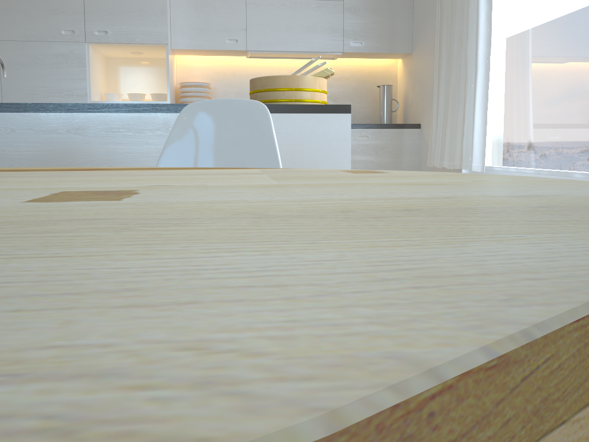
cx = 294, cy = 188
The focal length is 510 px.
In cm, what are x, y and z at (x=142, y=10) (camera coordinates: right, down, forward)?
(-113, -133, 381)

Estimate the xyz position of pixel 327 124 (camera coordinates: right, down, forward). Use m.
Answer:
(0.15, -0.28, 2.24)

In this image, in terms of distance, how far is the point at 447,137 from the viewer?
10.9 ft

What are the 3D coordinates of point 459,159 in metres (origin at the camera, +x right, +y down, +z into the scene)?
(1.04, -0.19, 3.21)

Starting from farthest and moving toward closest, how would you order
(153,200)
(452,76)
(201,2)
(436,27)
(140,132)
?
(201,2), (436,27), (452,76), (140,132), (153,200)

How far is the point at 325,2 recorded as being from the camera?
4.18 metres

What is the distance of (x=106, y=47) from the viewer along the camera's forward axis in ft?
12.9

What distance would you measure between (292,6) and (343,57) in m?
0.64

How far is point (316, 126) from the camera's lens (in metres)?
2.24

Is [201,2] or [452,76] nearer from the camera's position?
[452,76]

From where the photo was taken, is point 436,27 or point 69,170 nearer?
point 69,170

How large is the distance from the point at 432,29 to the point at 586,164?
1902 millimetres

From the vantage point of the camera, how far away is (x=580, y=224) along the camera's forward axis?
23cm

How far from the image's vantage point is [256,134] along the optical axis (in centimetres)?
139

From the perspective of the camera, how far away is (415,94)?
4.28 meters

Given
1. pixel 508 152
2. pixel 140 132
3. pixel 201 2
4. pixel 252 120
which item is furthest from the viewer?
pixel 201 2

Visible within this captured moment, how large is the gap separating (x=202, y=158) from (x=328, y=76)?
119 centimetres

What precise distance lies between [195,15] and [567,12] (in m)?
2.68

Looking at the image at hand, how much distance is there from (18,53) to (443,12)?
3.06m

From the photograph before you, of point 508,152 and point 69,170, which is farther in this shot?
point 508,152

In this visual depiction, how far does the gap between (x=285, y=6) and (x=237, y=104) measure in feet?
9.83

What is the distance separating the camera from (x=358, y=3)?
13.8ft

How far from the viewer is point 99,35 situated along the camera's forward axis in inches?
149
